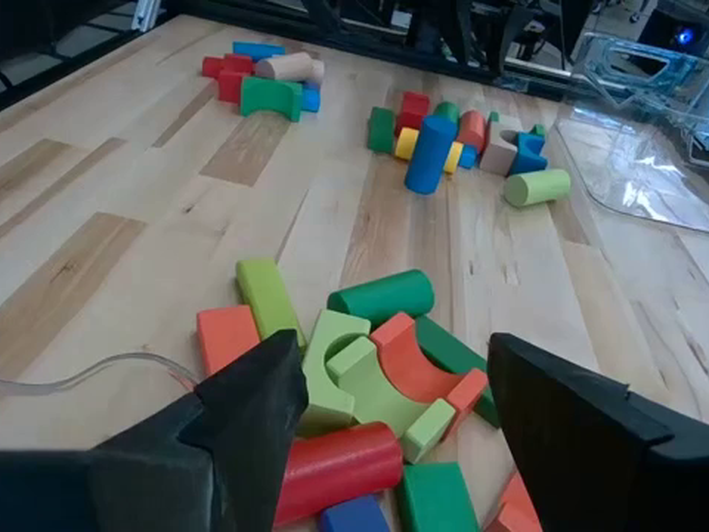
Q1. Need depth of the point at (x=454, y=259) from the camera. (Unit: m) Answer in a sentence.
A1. The point at (x=454, y=259) lies at roughly 0.368m from the camera.

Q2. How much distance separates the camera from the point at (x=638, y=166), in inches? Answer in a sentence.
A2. The point at (x=638, y=166) appears at a camera distance of 22.4in.

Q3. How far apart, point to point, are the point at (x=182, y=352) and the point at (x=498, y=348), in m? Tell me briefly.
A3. Straight-line distance, the point at (x=182, y=352) to the point at (x=498, y=348): 0.204m.

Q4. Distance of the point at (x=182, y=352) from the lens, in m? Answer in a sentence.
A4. The range from the camera to the point at (x=182, y=352) is 0.259m.

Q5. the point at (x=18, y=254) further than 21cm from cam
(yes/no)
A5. Yes.

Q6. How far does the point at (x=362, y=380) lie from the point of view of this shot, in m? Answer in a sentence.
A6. The z-distance from the camera to the point at (x=362, y=380) is 0.241m.

